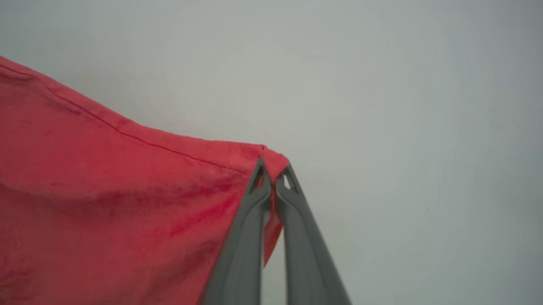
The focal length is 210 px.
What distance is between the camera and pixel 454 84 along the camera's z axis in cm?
24.7

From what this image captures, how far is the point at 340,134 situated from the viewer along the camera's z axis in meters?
0.249

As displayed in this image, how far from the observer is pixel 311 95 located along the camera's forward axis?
0.247 m

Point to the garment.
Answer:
(106,190)
